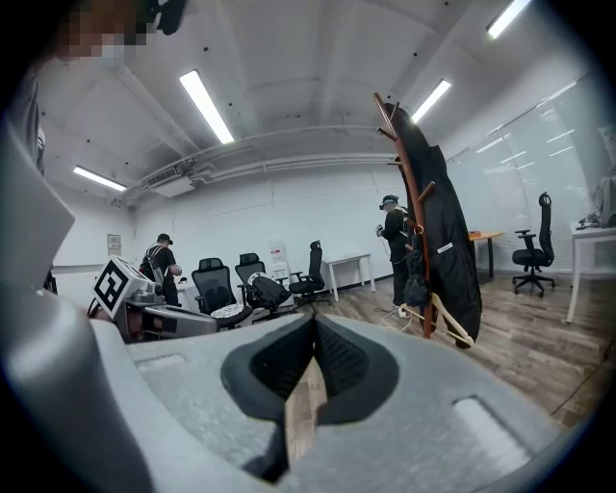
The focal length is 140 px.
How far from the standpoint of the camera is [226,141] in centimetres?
178.2

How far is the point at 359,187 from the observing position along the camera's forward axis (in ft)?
10.918

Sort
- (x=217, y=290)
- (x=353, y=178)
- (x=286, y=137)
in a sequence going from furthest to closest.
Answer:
1. (x=353, y=178)
2. (x=286, y=137)
3. (x=217, y=290)

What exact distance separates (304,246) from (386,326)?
2.135 meters

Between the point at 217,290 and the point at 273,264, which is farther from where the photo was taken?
the point at 273,264

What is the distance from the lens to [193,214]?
2.946m

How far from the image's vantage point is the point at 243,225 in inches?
119.94

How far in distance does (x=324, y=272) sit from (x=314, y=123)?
3378 millimetres

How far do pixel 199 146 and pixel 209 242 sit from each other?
2.125 metres

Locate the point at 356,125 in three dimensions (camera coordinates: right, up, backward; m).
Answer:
(0.882, 2.282, -2.306)

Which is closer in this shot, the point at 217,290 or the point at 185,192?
the point at 217,290

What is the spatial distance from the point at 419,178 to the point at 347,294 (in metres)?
2.719

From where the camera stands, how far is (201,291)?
1.623 m

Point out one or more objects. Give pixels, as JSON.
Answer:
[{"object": "pale wooden hanger", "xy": [451, 321]}]

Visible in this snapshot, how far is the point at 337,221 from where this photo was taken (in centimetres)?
321.2

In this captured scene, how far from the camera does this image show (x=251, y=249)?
301.9cm

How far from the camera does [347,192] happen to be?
10.789 feet

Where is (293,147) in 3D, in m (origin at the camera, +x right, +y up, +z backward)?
(-0.409, 2.173, -2.957)
